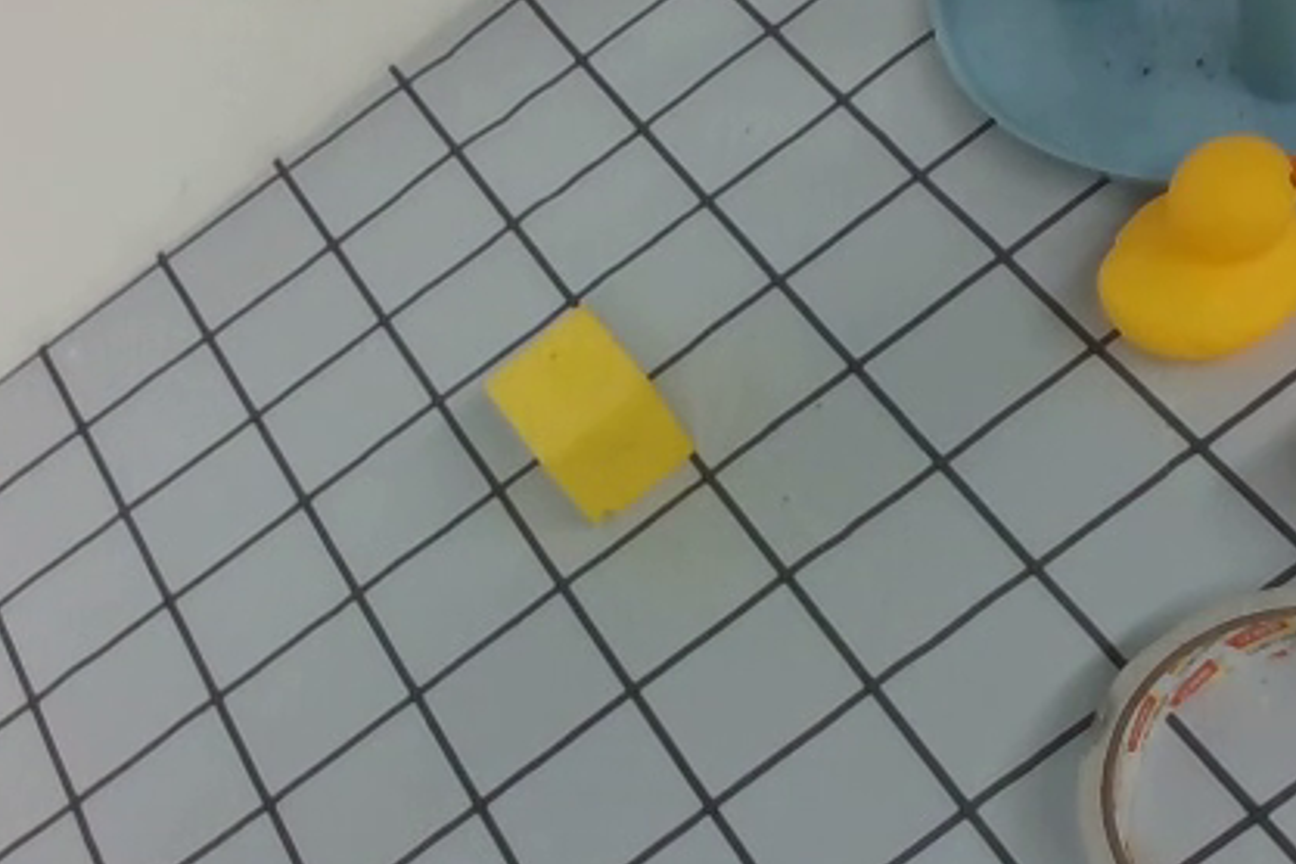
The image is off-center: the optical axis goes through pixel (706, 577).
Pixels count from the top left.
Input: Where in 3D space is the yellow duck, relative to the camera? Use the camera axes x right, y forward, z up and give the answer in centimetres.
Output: (11.9, 44.9, 7.3)
